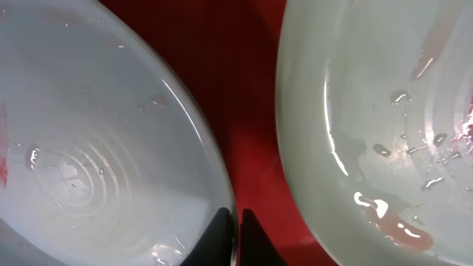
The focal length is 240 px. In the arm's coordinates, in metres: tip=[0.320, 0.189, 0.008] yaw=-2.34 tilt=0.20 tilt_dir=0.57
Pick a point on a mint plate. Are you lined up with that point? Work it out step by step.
Mint plate: pixel (384, 111)
Going straight down, the gripper lands at: (240, 198)
Offset right in the image: about 0.048 m
Offset up in the image: about 0.045 m
Image right, in the arm's axes = (cos(yaw), sin(yaw)) = (cos(-2.34), sin(-2.34)) = (-0.696, -0.718)
Image up, in the arm's axes = (-sin(yaw), cos(yaw)) = (0.718, -0.696)
Move = offset right * image right + offset up * image up = 0.048 * (-0.696, -0.718) + 0.045 * (0.718, -0.696) = (-0.001, -0.066) m
Goal = tip + move = (0.320, 0.189) + (-0.001, -0.066) = (0.319, 0.123) m
Distance to move = sqrt((-0.001)^2 + (-0.066)^2) = 0.066 m
Lined up (within 0.02 m)? 0.066 >= 0.02, so no
